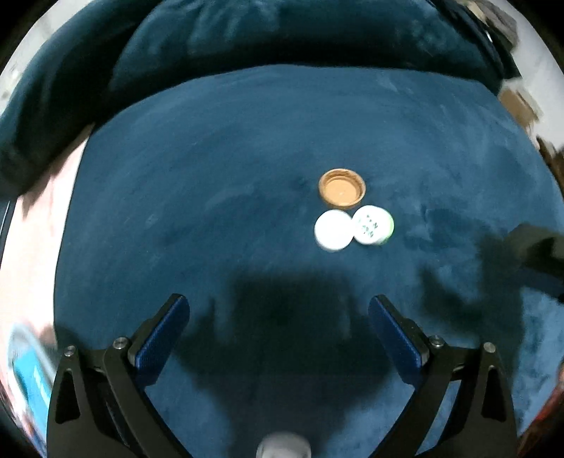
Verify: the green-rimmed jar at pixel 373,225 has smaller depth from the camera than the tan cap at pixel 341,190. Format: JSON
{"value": true}
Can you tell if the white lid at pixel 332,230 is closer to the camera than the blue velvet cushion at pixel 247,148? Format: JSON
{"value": true}
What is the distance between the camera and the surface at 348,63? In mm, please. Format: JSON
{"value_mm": 279}
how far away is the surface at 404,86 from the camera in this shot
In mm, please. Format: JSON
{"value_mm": 256}
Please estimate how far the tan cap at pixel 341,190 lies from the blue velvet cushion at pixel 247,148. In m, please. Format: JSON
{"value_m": 0.108}
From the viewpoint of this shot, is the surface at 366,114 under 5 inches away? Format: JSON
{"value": false}
